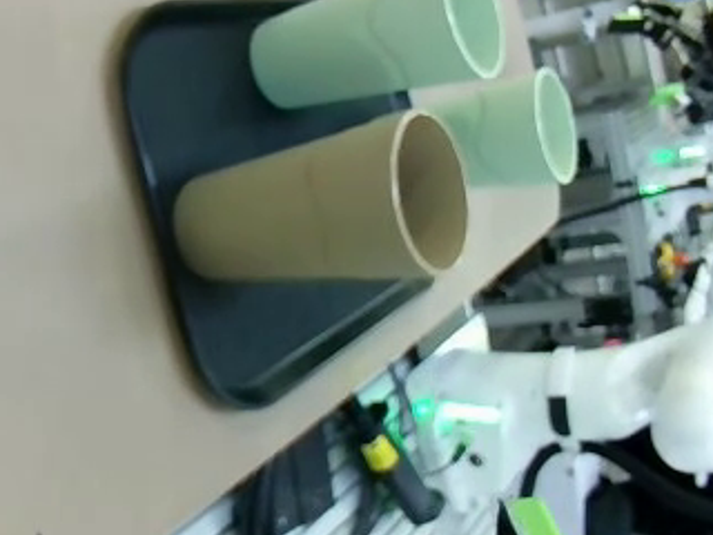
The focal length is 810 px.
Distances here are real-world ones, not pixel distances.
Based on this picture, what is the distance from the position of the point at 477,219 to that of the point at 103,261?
0.501 metres

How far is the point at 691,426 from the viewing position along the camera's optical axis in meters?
0.837

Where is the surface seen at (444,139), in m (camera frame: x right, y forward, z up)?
(0.048, 0.433, 0.068)

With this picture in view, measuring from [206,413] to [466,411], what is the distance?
558 mm

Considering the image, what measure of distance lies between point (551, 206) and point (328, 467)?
47.1 cm

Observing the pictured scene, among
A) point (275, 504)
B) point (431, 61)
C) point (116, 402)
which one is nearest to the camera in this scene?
point (116, 402)

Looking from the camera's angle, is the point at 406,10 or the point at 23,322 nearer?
the point at 23,322

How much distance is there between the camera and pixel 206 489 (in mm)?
482

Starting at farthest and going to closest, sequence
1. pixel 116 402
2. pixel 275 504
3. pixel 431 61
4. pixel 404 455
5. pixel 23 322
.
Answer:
pixel 404 455
pixel 275 504
pixel 431 61
pixel 116 402
pixel 23 322

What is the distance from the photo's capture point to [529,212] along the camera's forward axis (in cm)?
99.0

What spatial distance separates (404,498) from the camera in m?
0.891

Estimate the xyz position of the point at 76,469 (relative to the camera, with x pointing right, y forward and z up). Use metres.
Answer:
(-0.145, 0.401, -0.108)

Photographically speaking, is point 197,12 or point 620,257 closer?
point 197,12

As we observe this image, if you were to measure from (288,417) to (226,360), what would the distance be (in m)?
0.077

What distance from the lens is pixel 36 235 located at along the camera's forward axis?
392 mm

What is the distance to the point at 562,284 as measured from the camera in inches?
103.14

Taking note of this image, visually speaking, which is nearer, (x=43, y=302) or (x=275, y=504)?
(x=43, y=302)

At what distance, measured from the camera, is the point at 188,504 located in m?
0.468

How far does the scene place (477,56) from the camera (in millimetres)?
514

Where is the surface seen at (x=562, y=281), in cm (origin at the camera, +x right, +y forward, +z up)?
(68.0, 261.9, -5.0)

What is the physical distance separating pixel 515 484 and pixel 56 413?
778 millimetres

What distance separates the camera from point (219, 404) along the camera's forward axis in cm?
49.8

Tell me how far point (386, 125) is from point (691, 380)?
60.0 cm
